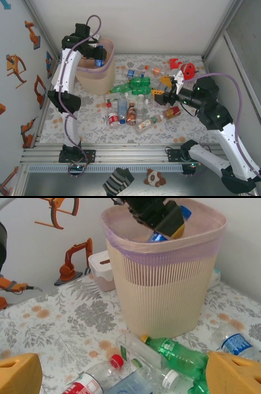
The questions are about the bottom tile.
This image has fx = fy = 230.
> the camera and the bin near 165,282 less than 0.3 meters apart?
No
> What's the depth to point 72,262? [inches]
Roughly 34.7 inches from the viewpoint.
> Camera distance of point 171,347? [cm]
About 51.7 centimeters.
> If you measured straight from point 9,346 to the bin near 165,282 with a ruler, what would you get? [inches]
approx 18.2 inches
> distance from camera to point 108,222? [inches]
About 21.3 inches.
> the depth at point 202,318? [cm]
66.2 centimeters.
